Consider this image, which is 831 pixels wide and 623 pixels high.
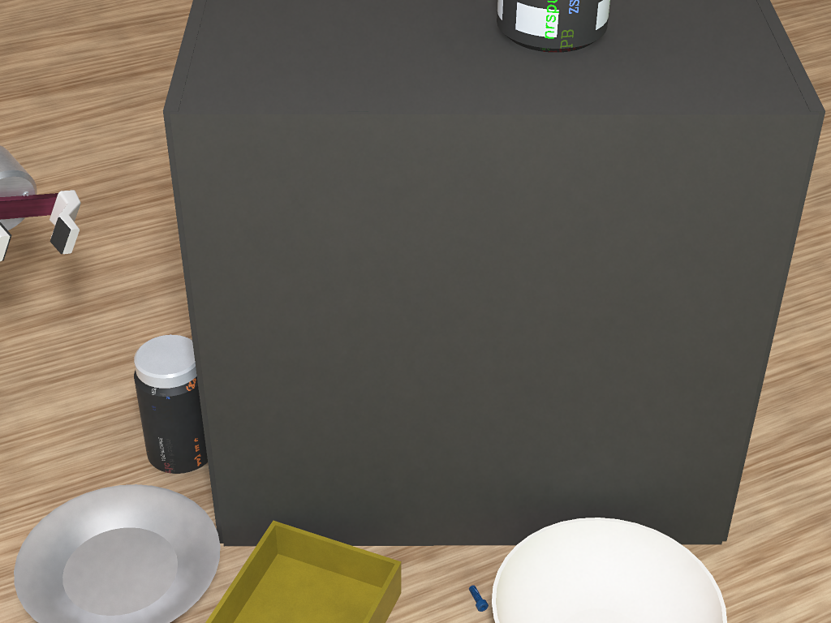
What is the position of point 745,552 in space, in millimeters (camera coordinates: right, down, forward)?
(273, 199, 1092)

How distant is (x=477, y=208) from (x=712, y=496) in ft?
1.123

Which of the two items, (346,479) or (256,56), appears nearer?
(256,56)

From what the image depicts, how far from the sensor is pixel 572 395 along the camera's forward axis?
3.252 feet

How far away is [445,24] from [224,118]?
7.53 inches

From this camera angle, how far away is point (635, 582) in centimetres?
104.8

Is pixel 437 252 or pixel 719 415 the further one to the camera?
pixel 719 415

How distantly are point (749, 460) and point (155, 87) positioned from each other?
3.008ft

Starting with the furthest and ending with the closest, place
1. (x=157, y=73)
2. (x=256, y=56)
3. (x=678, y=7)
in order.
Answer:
(x=157, y=73)
(x=678, y=7)
(x=256, y=56)

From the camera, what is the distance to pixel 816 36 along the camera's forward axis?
1815 millimetres

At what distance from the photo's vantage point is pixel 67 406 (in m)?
1.224

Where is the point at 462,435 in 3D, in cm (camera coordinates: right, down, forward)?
(3.6, 9.5, 101.6)

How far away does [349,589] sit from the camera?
3.460 feet

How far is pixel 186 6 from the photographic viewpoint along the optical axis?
187.5 centimetres

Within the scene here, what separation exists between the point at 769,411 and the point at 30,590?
2.198 ft

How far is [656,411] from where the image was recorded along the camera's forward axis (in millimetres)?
1003

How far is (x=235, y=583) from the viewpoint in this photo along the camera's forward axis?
1.014m
